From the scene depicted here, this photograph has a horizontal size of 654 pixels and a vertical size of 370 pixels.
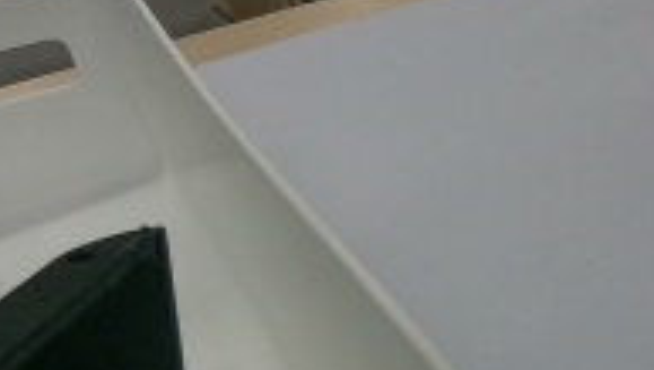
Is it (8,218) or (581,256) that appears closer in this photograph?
(581,256)

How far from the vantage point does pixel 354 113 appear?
1.317 ft

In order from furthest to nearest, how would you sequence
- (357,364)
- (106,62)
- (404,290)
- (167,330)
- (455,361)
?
(106,62)
(404,290)
(455,361)
(357,364)
(167,330)

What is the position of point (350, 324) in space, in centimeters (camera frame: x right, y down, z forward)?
(0.6, 3.2, 17.0)

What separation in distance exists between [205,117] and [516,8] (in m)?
0.324

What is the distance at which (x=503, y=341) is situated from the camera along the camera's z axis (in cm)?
25.6

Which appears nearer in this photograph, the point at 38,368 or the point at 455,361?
the point at 38,368

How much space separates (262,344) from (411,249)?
74mm

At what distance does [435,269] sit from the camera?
29.2 cm

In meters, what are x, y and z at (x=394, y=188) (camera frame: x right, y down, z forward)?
(0.033, 0.002, 0.340)

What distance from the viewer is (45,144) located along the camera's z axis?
1.120 feet

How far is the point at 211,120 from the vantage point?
0.230 metres

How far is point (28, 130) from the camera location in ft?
1.106

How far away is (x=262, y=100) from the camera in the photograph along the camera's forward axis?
1.394 feet

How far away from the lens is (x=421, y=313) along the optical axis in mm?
273

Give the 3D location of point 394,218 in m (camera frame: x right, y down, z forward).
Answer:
(0.031, 0.015, 0.321)

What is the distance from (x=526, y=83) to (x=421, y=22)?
11.2 centimetres

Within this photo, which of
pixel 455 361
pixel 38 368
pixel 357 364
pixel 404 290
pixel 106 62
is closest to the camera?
pixel 38 368

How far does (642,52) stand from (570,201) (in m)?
0.164

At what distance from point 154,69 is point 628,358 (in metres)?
0.207

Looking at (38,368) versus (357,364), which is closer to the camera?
(38,368)

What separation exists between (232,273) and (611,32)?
0.298 meters

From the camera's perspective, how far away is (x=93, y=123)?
1.133 ft
